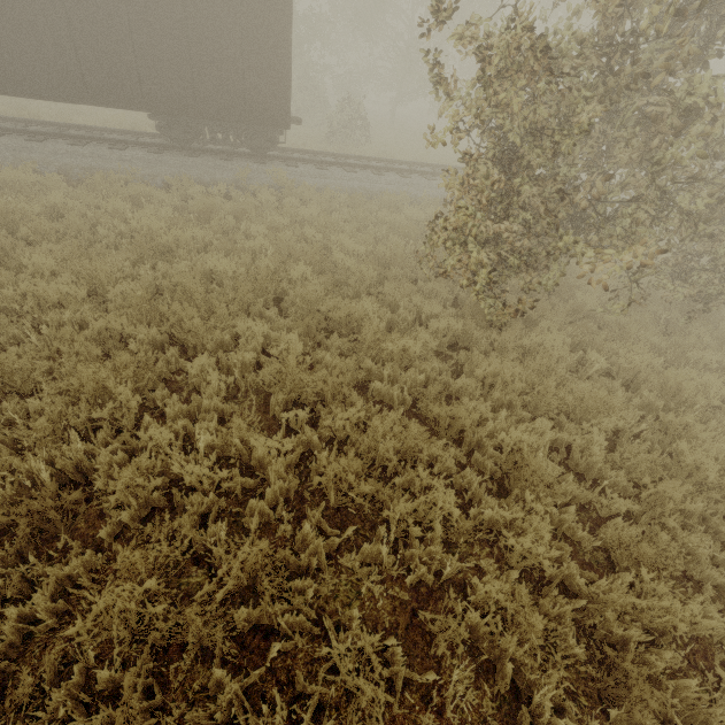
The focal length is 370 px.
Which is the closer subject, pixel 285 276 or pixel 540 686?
pixel 540 686

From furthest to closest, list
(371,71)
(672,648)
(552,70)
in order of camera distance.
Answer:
(371,71)
(552,70)
(672,648)

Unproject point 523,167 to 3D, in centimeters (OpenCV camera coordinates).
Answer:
(247, -300, 568)

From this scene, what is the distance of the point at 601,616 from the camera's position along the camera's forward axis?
3.27 metres

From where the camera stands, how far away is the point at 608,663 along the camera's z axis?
310 centimetres

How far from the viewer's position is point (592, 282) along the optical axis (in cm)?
568

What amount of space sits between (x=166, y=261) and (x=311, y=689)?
23.0 ft

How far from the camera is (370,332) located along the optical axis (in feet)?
17.8

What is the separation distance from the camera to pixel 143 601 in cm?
292

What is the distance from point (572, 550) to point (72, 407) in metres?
5.62

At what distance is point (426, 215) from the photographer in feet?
36.8

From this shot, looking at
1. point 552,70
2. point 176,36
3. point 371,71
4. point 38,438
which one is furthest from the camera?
point 371,71

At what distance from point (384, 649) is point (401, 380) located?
2.99 meters

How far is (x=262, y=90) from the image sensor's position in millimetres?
10551

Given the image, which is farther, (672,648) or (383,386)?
(383,386)

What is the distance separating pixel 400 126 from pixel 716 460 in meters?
29.9

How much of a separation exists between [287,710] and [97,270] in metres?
6.13

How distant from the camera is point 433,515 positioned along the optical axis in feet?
12.0

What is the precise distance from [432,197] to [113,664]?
535 inches

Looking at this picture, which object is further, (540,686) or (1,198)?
(1,198)

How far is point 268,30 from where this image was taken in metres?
9.79

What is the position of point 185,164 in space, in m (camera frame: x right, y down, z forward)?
(-5.42, -6.04, 11.24)

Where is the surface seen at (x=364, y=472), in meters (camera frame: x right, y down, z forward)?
(0.02, 1.15, 3.83)
